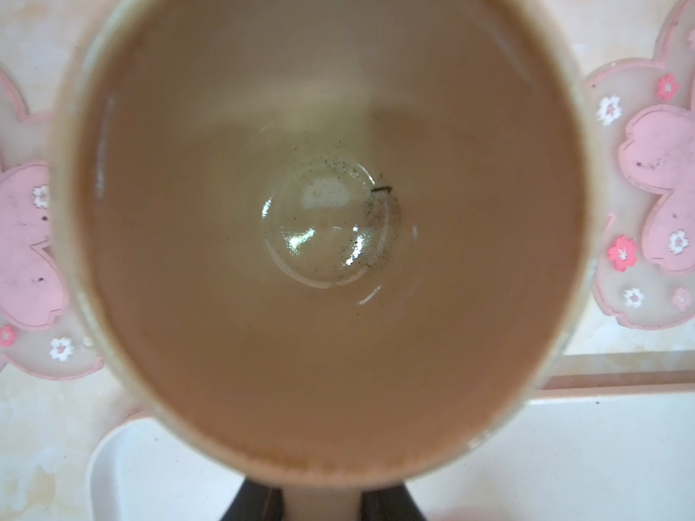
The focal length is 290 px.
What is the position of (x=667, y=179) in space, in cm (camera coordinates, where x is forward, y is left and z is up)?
(15.1, -15.0, 3.6)

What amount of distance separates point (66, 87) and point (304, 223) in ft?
0.412

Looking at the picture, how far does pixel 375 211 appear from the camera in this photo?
124 millimetres

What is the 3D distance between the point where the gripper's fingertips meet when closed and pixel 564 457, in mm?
144

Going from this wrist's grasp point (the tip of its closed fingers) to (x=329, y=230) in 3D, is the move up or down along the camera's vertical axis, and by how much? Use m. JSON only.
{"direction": "up", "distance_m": 0.061}

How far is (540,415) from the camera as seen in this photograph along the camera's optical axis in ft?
0.517

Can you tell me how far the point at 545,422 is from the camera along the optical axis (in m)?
0.158

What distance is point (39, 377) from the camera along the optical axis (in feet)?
0.440

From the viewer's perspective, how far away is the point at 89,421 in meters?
0.140

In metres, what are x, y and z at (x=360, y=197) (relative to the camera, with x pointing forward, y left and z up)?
(0.124, -0.005, 0.025)

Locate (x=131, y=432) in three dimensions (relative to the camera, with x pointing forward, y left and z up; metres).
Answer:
(0.139, 0.109, -0.081)

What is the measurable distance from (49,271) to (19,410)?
7.1cm

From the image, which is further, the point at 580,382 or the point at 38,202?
the point at 580,382

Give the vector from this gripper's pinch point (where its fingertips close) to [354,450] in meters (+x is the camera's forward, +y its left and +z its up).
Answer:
(-0.044, -0.010, 0.019)

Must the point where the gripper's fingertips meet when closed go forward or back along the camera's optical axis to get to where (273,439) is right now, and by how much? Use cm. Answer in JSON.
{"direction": "back", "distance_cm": 4.4}

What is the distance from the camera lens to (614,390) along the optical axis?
0.157m

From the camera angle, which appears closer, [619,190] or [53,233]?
[53,233]

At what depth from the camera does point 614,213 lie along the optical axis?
0.151m

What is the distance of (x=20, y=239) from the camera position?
0.126 m

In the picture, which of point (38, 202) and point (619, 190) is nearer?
point (38, 202)

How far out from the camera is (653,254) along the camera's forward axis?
15.5cm

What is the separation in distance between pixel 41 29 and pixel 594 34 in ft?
0.827

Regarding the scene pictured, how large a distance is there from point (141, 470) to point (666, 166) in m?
0.291

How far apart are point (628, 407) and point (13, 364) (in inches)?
12.20

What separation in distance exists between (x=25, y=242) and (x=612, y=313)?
286 millimetres
